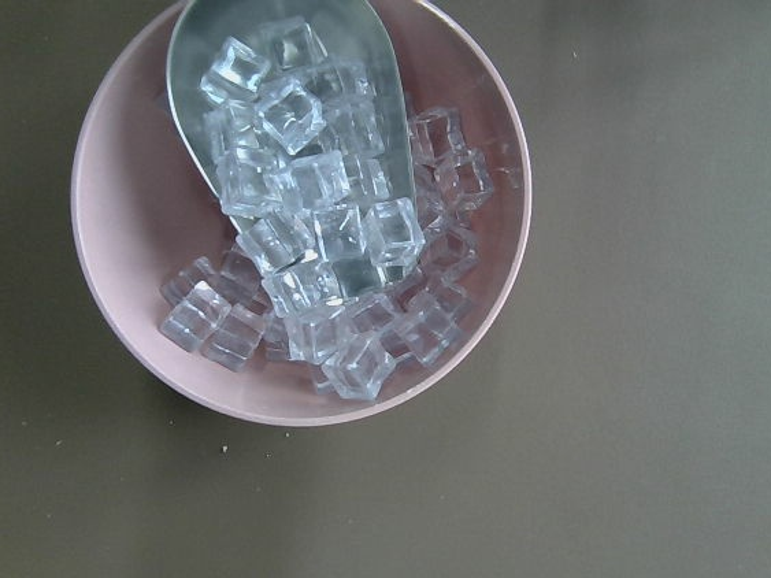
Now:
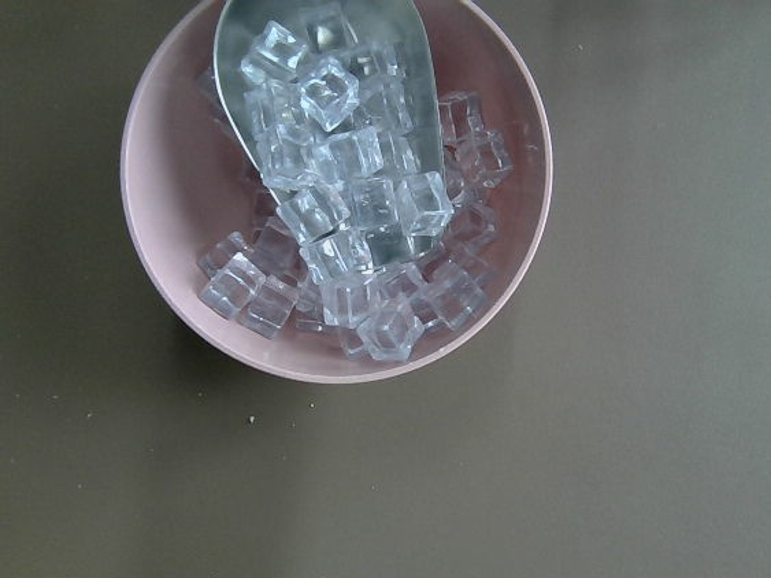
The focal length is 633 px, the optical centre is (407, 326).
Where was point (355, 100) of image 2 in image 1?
[321, 121]
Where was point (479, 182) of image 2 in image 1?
[460, 205]
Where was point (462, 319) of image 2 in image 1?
[437, 354]
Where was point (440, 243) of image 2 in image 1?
[417, 269]
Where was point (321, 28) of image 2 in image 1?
[285, 43]
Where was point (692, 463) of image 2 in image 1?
[689, 500]
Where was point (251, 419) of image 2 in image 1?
[224, 449]
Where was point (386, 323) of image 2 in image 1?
[353, 360]
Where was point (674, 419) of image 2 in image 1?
[671, 453]
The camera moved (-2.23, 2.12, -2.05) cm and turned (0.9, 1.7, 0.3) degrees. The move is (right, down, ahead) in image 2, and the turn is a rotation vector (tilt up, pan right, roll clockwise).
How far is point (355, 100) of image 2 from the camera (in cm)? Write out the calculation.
Match in image 1: (321, 121)
Lens distortion: small
With the camera's turn undone = (321, 121) rotated by (-0.9, -1.7, -0.3) degrees = (301, 132)
Shift in x = 301 - 355 = -54 px
Pixels from centre = 301 - 407 = -106 px
Depth = (focal length · move right - pixels from centre · move ahead) / shift = (633 · (-2.23) - (-106) · (-2.05)) / (-54) = (-1411.59 - 217.3) / (-54) = -1628.89 / (-54) = 30.2 cm
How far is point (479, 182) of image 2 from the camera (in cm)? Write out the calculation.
Match in image 1: (460, 205)
Lens distortion: small
With the camera's turn undone = (460, 205) rotated by (-0.9, -1.7, -0.3) degrees = (440, 215)
Shift in x = 440 - 479 = -39 px
Pixels from centre = 440 - 407 = 33 px
Depth = (focal length · move right - pixels from centre · move ahead) / shift = (633 · (-2.23) - 33 · (-2.05)) / (-39) = (-1411.59 - (-67.65)) / (-39) = -1343.94 / (-39) = 34.5 cm
